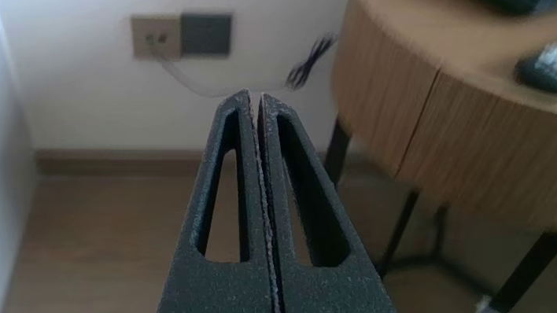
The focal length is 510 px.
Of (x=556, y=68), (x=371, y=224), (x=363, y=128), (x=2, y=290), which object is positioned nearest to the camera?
(x=556, y=68)

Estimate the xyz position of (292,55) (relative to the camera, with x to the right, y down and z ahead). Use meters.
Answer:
(0.024, -0.191, 0.967)

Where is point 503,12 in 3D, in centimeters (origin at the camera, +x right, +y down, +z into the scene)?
(24.6, -15.9, 58.9)

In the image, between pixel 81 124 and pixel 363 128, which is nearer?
pixel 363 128

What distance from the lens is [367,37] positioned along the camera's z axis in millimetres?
577

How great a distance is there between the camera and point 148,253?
1.000 meters

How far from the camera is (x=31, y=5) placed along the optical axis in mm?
826

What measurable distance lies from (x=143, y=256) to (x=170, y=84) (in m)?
0.344

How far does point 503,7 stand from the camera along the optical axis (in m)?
0.585

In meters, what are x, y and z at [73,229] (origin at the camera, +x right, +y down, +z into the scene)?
(-0.422, 0.151, 1.018)

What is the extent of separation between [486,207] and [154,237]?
2.178 feet

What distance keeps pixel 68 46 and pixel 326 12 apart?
0.475m

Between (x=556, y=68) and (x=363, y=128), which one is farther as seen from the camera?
(x=363, y=128)

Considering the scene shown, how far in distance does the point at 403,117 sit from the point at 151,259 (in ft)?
2.051

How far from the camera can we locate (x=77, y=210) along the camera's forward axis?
1047 millimetres

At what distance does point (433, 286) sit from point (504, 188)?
52.9 centimetres

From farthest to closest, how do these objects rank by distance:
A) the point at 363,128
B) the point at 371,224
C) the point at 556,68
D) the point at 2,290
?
the point at 371,224, the point at 2,290, the point at 363,128, the point at 556,68

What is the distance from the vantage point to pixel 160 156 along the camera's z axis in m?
1.129

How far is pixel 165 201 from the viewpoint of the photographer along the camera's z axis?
3.567ft

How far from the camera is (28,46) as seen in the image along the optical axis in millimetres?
884

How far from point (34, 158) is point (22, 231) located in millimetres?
165

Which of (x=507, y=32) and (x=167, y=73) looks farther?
(x=167, y=73)

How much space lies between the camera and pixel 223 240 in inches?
40.86
